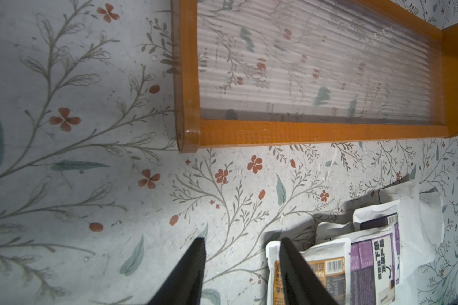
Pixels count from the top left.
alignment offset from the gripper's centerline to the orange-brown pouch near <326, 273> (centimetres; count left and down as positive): [-8, 10]
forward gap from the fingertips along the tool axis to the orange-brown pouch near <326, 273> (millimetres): 43
